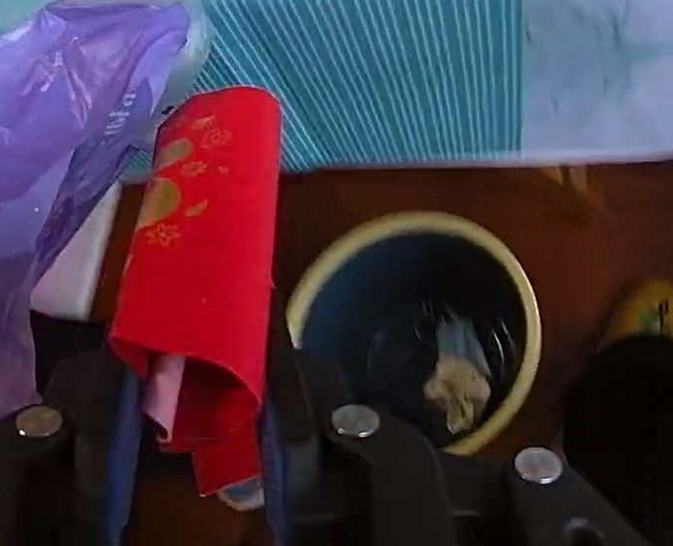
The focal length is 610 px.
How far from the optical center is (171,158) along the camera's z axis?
0.120m

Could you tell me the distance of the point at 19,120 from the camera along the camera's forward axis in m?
0.136

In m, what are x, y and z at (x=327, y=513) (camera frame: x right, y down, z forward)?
(0.000, 0.033, 0.079)

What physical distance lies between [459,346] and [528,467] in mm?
702

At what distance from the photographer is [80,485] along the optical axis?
2.96 inches

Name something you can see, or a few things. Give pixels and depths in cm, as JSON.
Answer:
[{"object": "red packet", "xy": [208, 251], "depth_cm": 10.5}, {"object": "bin", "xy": [401, 332], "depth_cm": 80.2}, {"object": "purple bag", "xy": [11, 162], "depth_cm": 13.7}]

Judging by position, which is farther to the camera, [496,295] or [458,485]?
[496,295]

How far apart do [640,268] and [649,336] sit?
168 mm

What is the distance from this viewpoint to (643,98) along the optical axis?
0.203m

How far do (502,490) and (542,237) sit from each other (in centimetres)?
76.6

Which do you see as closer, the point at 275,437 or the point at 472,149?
the point at 275,437

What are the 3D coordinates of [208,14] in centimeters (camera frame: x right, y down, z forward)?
(-4.4, -9.0, 19.3)

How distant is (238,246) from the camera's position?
0.351ft

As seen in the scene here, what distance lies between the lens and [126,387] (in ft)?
0.308

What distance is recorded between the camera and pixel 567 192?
2.280 feet

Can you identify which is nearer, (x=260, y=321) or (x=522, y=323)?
(x=260, y=321)

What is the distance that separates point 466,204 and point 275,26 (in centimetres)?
67.6

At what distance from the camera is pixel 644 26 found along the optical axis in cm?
16.9
